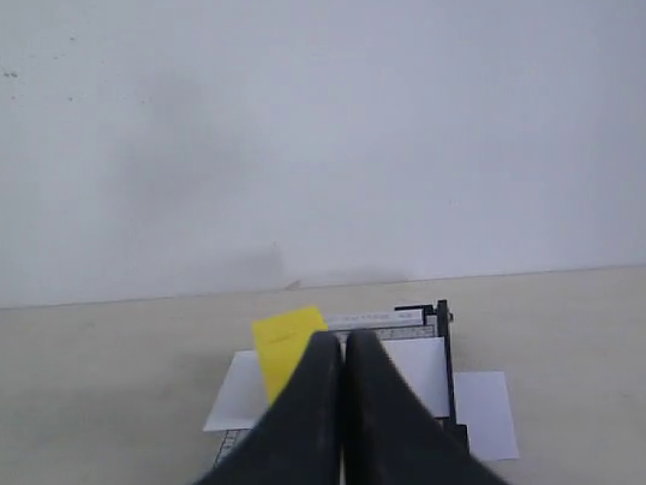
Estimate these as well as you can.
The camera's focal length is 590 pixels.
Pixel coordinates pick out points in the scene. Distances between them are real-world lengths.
- Euclidean distance the spot at (54, 259) to the spot at (183, 88): 32.9 centimeters
- the spot at (570, 28) or the spot at (54, 259) in front: The spot at (570, 28)
- camera-to-spot at (546, 382) distance: 53.5 centimeters
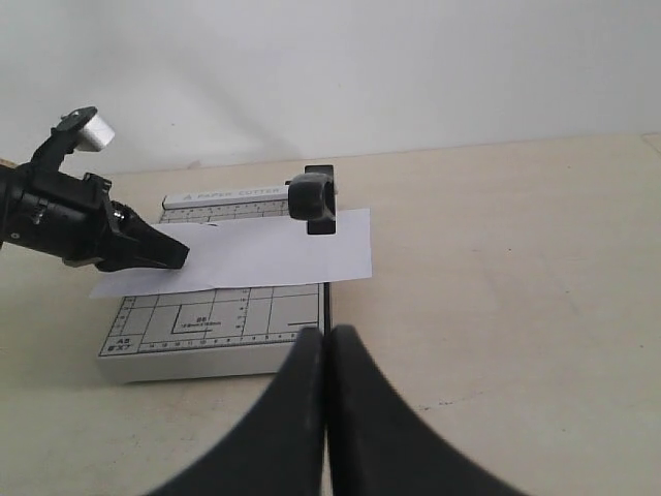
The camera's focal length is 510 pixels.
- Euclidean distance the spot at (150, 175) to the spot at (494, 223): 46.7 centimeters
- the spot at (341, 149) or the spot at (494, 223) in front: The spot at (494, 223)
- camera-to-spot at (150, 175) distance: 71.8 centimeters
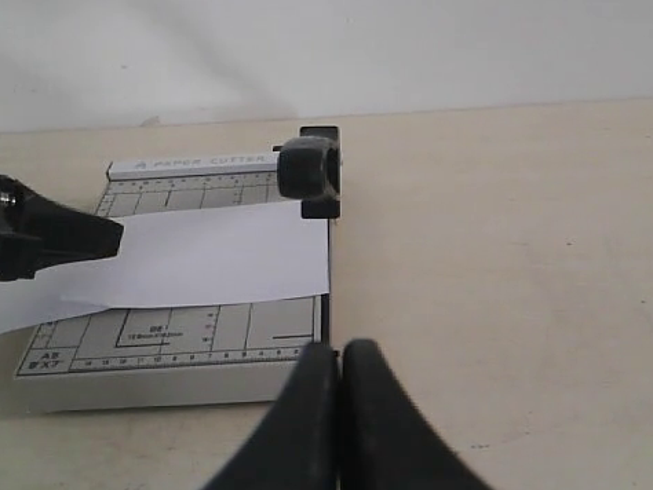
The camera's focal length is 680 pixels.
- Euclidean distance the spot at (43, 486) to the spot at (157, 201): 22.1 centimeters
- the spot at (157, 125) or the spot at (43, 486) in front: The spot at (43, 486)
- camera-to-spot at (157, 201) distance: 53.3 centimeters
